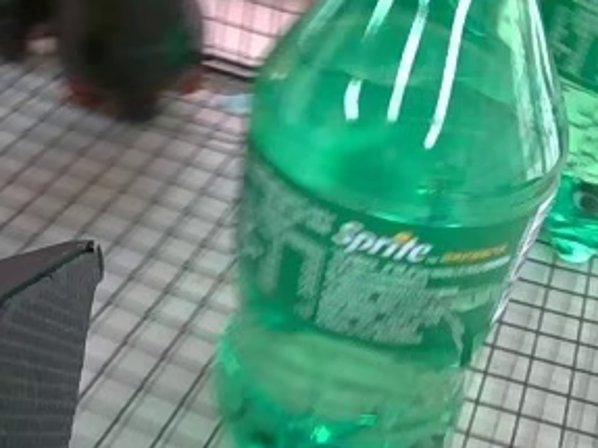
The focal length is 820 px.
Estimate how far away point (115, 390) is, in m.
0.235
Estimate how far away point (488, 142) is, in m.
0.145
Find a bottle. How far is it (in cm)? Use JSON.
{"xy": [403, 169], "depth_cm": 14.4}
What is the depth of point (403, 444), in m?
0.200
